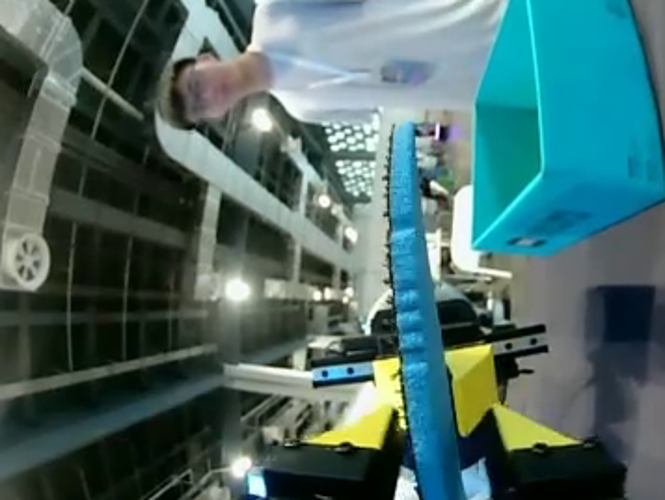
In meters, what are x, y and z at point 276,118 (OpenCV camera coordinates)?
(-1.222, -2.582, 7.538)

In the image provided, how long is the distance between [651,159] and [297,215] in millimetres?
7971

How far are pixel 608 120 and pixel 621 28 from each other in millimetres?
144

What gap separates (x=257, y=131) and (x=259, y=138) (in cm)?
15.0

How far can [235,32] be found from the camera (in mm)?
6035

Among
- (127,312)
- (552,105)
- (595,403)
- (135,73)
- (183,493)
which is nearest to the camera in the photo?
(552,105)

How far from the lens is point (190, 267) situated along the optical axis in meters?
6.234

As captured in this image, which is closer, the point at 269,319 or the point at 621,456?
the point at 621,456

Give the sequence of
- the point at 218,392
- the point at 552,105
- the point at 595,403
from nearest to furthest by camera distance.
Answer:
the point at 552,105 → the point at 595,403 → the point at 218,392

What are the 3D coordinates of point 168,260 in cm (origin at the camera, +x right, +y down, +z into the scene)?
(-261.1, 13.6, 579.6)

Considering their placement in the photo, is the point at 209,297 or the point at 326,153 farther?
the point at 326,153

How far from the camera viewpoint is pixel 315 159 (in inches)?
320.69

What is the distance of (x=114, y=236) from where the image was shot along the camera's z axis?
469.2 centimetres

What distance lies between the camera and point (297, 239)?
815.3cm

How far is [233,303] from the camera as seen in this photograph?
7004 millimetres

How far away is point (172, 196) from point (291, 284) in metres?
3.358

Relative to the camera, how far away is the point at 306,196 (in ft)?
26.760

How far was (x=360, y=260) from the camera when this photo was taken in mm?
7683

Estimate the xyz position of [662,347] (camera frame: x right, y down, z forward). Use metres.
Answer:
(0.302, 0.094, 0.263)

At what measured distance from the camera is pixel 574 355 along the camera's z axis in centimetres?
46.5

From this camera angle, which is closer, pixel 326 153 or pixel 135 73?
pixel 135 73

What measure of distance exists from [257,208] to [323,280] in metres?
2.126

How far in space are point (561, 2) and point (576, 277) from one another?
0.382 m
